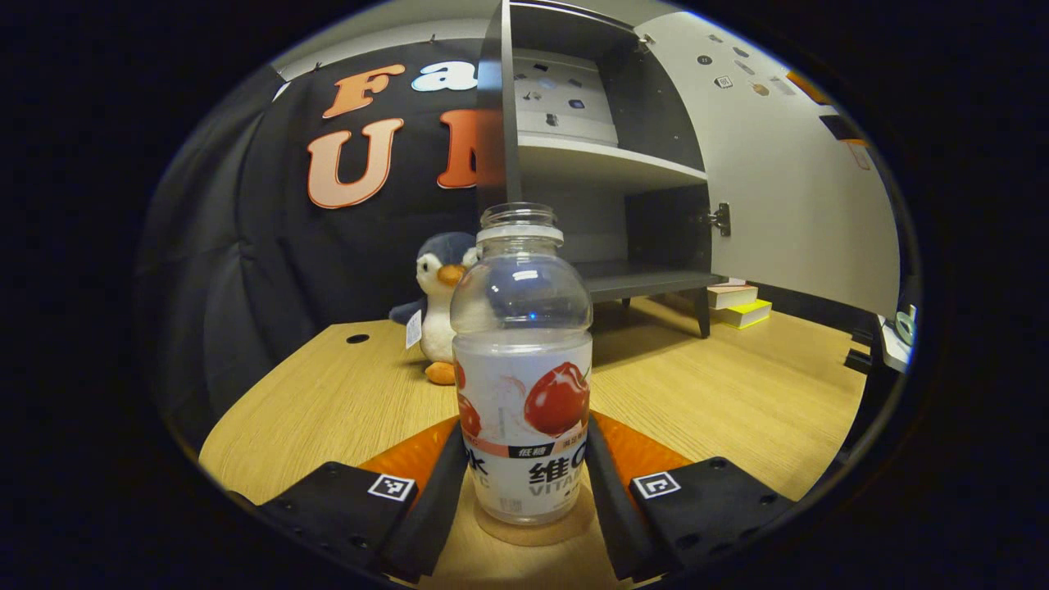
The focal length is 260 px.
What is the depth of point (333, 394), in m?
0.289
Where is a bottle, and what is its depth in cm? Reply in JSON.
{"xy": [523, 369], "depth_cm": 8.6}
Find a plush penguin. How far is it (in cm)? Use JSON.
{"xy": [441, 299], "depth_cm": 34.7}
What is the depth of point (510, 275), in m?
0.096
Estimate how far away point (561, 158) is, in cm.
29.4
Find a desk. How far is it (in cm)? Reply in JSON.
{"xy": [344, 401], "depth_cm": 27.5}
